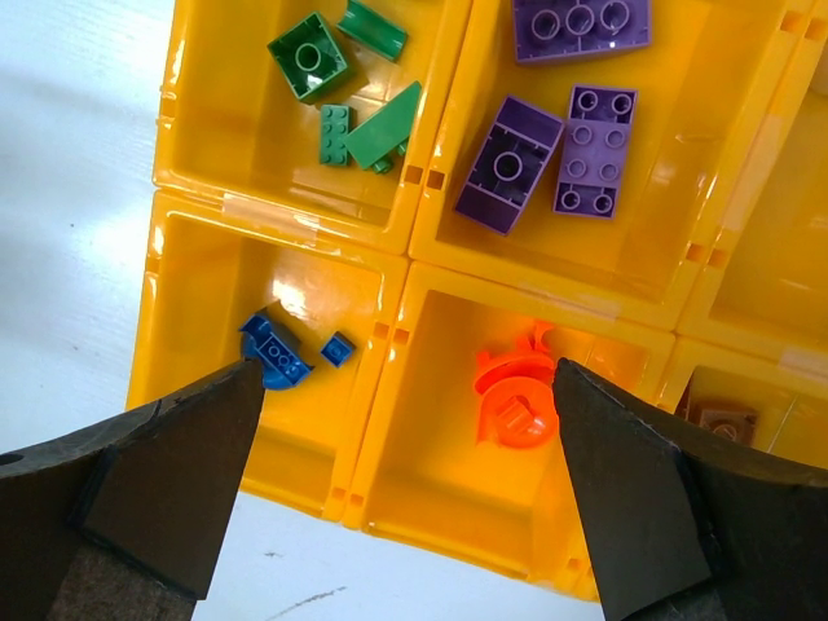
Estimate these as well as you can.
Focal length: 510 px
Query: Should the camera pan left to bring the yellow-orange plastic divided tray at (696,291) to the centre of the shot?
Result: no
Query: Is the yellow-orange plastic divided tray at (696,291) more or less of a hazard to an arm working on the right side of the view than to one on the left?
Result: more
